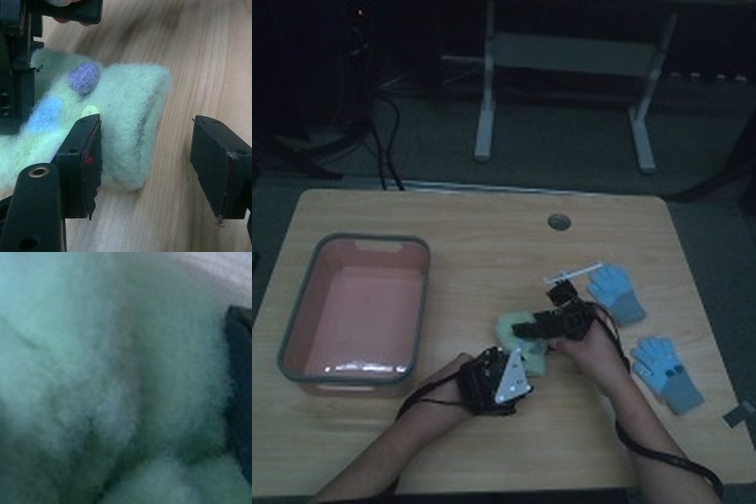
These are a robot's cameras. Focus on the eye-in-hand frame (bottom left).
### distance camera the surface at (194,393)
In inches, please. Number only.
3.7

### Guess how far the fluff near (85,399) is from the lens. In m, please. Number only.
0.084

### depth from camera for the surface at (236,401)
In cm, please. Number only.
9.4

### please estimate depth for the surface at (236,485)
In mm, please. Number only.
91

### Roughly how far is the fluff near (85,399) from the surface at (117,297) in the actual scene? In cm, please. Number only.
1.9

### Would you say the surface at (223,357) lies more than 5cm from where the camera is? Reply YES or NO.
YES.

